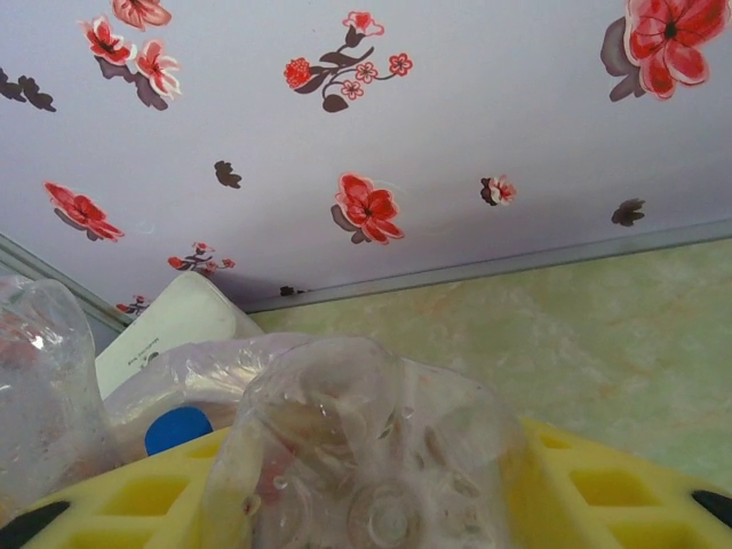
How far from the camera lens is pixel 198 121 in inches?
19.03

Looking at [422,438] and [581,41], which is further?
[581,41]

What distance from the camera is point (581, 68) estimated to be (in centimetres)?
37.5

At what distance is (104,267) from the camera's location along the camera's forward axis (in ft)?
2.45

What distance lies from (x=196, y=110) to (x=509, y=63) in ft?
1.04

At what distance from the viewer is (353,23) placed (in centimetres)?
37.7

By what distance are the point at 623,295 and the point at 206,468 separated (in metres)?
0.48

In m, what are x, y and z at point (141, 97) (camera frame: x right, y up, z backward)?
(-0.242, 0.189, -0.469)

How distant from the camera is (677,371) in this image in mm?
396

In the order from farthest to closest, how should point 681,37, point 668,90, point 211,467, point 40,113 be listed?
point 40,113
point 668,90
point 681,37
point 211,467

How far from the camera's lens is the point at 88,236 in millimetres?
684

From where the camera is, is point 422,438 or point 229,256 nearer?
point 422,438

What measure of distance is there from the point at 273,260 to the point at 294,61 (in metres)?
0.31

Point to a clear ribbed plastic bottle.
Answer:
[366,447]

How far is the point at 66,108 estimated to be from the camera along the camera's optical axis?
49.4cm

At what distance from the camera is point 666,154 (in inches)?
16.77

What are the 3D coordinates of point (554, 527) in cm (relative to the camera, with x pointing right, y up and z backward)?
(2.9, -3.9, -6.8)

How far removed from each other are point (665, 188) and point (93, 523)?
537 mm
